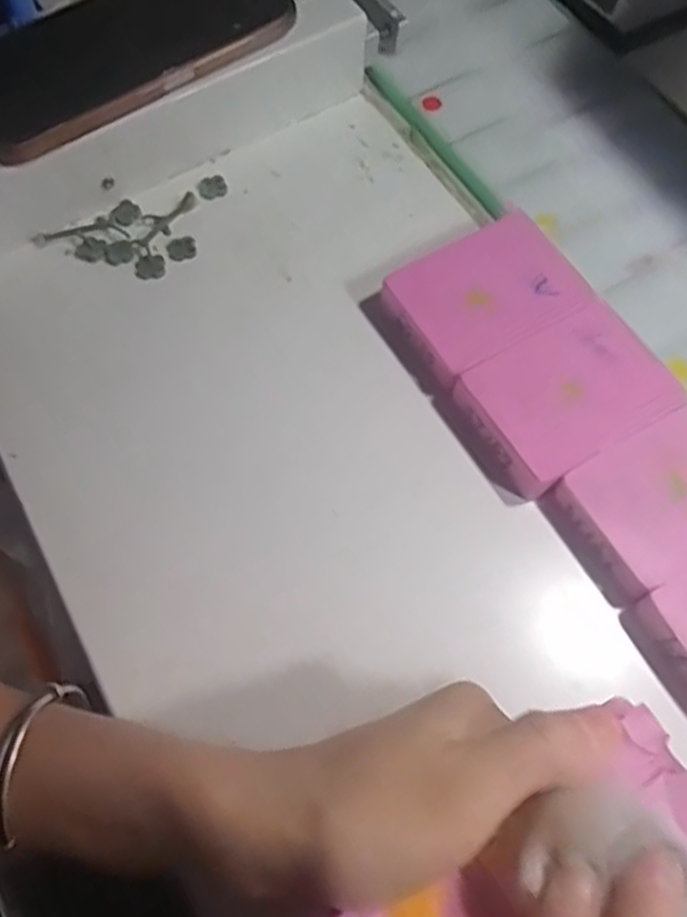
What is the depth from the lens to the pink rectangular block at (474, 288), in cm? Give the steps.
Edges: (406, 338), (555, 246)
Actual size parallel to the image plane ≈ 7.8 cm
Size in pixels = √((555 - 406)² + (338 - 246)²) = 175 px
Focal length ≈ 760 px
Distance from the camera = focal length · actual size / size in pixels = 760 · 7.8 / 175 = 33.9 cm
